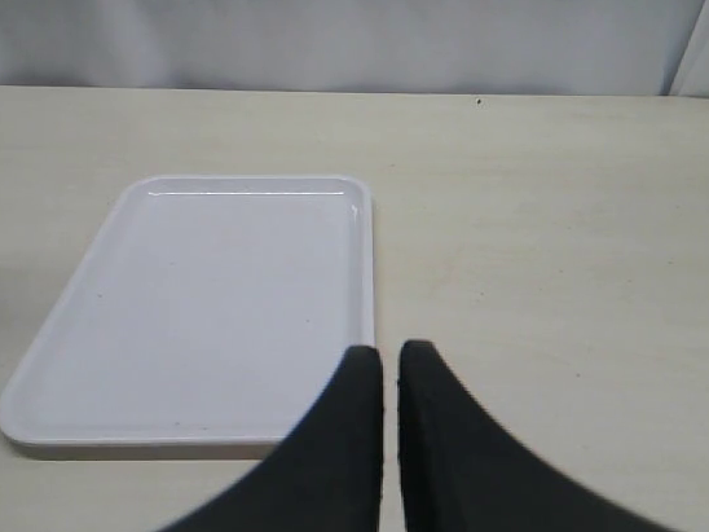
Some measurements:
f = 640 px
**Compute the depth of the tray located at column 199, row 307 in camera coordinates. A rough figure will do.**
427 mm

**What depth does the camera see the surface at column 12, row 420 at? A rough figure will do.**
347 mm

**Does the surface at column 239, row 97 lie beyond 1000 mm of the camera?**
No

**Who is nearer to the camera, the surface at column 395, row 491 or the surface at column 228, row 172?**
The surface at column 395, row 491

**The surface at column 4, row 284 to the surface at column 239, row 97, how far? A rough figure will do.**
364 mm

